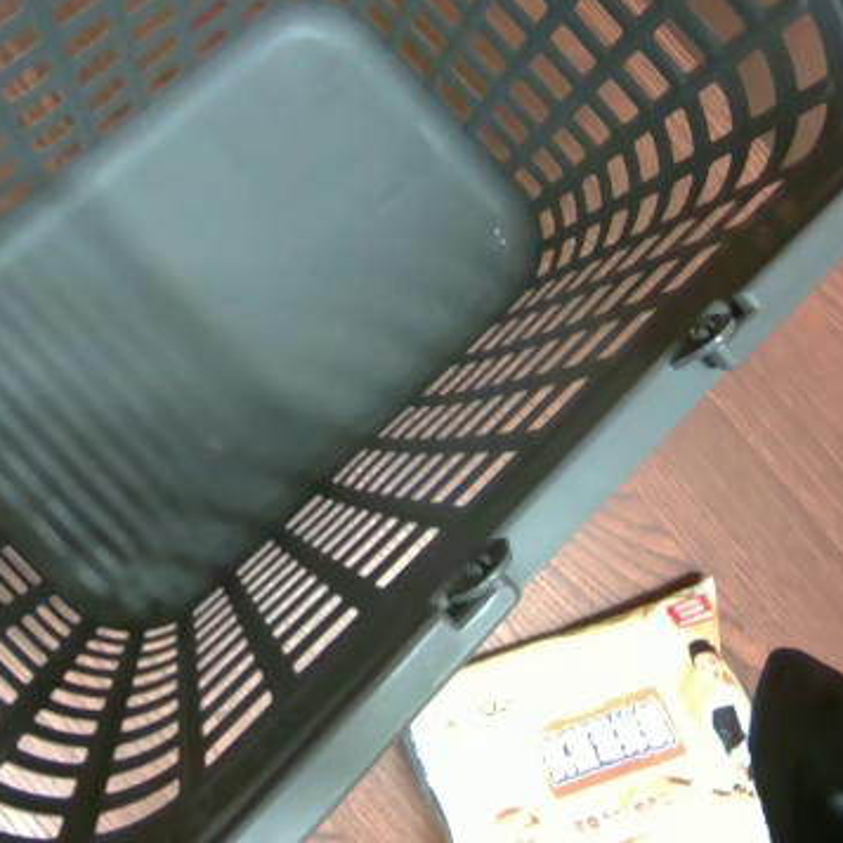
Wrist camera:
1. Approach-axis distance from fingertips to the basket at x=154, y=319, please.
35.9 centimetres.
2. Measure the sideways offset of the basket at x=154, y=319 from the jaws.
10.8 centimetres left.
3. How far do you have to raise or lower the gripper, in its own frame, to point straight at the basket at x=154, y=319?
7.3 centimetres down.
